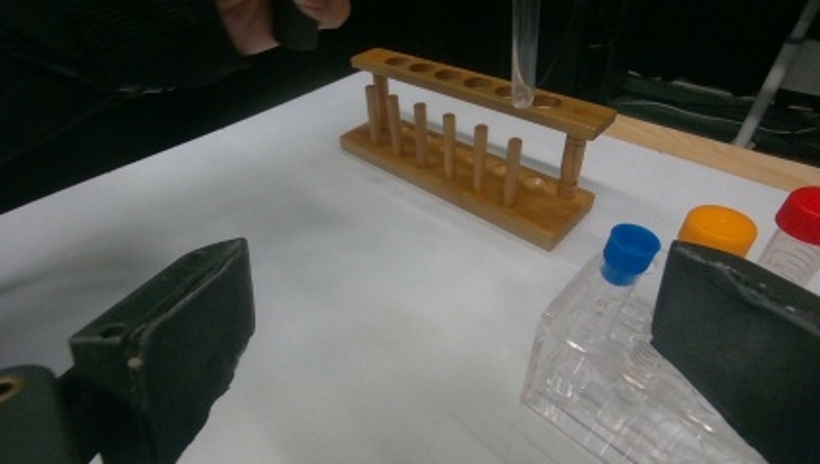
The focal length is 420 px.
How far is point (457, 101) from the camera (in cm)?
51.3
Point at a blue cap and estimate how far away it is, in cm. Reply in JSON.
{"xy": [633, 244], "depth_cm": 14.5}
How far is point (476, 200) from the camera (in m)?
0.335
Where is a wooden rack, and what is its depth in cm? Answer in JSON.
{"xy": [534, 203], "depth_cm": 32.6}
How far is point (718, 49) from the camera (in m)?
1.758
